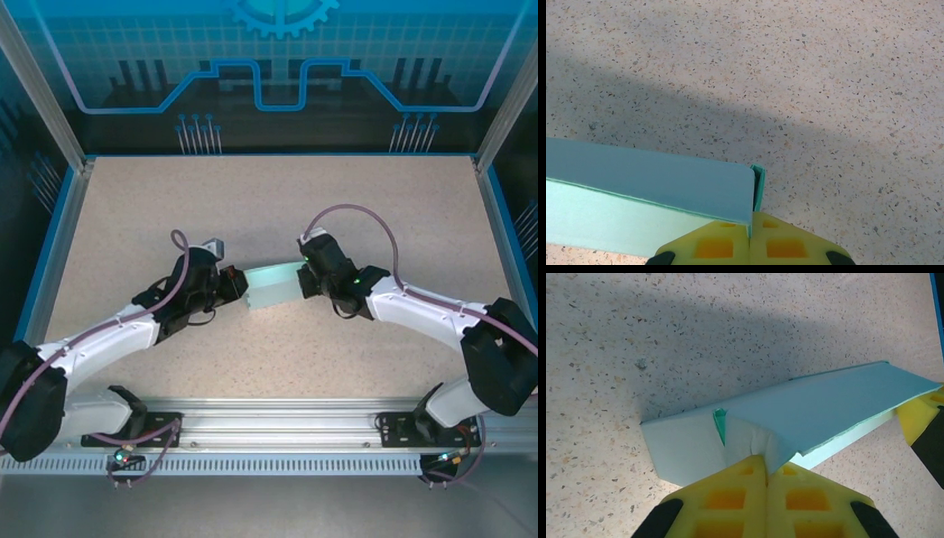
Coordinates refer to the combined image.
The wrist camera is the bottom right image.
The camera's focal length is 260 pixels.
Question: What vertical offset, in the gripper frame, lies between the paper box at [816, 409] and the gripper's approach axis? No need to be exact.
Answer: up 8 millimeters

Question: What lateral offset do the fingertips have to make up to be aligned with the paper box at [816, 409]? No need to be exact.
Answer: right 21 millimeters

